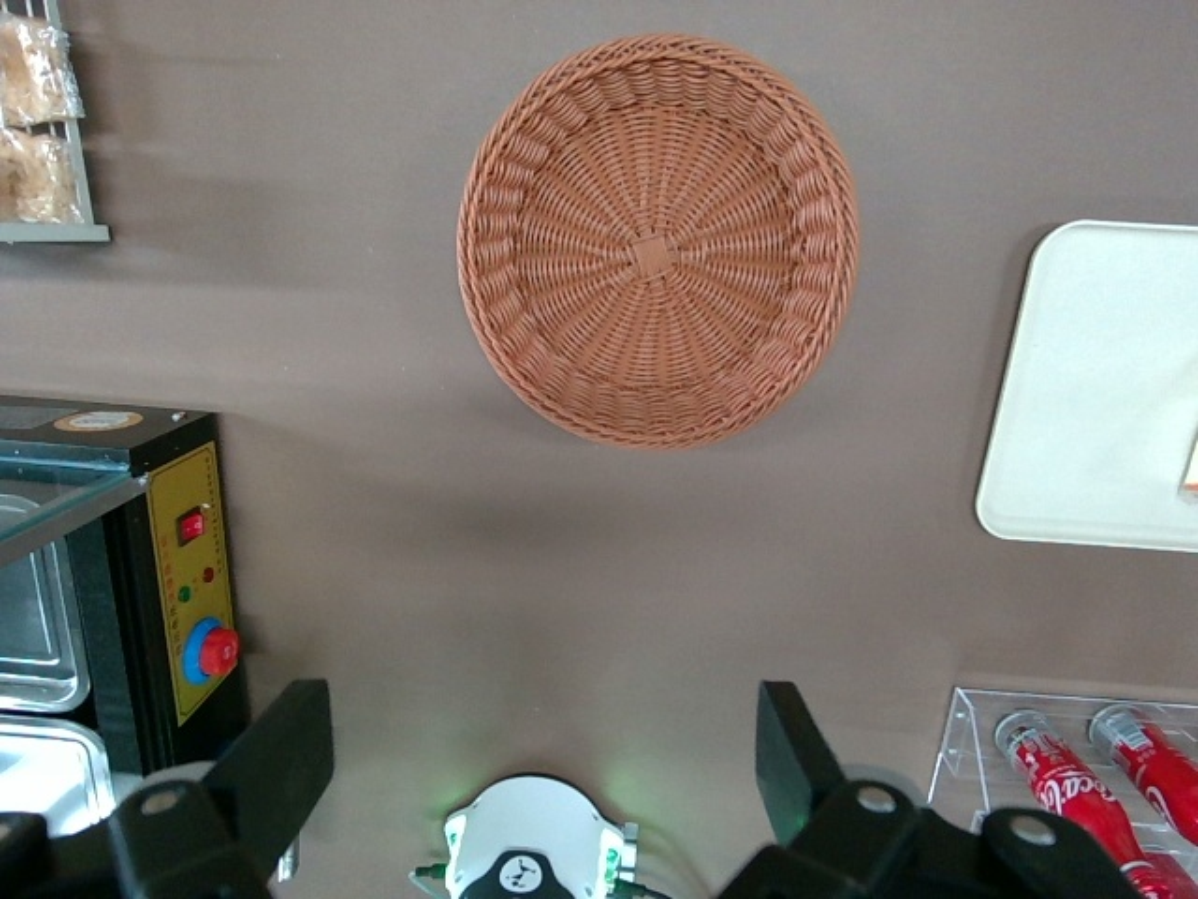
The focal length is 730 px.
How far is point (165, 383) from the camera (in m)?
0.64
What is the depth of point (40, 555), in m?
0.60
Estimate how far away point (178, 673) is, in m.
0.61
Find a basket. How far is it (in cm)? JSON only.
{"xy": [659, 216], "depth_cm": 56.2}
